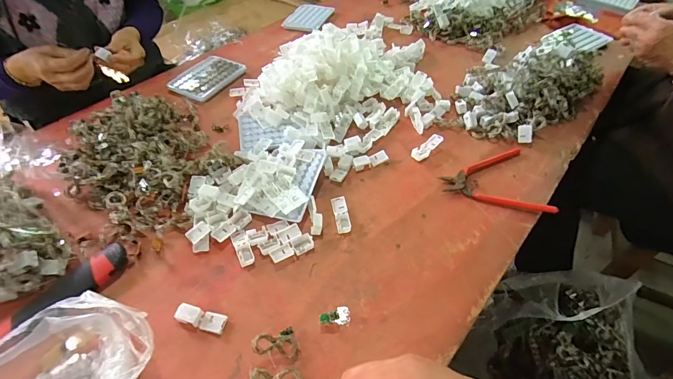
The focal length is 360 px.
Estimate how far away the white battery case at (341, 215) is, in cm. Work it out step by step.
Opposite edges: (337, 197), (345, 233)
True size ≈ 5.0 cm
Apparent size = √((345 - 337)² + (233 - 197)²) = 37 px
Distance = focal length · true size / apparent size = 360 · 5.0 / 37 = 48.6 cm
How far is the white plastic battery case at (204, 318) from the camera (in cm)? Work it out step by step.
Opposite edges: (175, 311), (224, 326)
True size ≈ 5.6 cm
Apparent size = √((224 - 175)² + (326 - 311)²) = 51 px
Distance = focal length · true size / apparent size = 360 · 5.6 / 51 = 39.5 cm
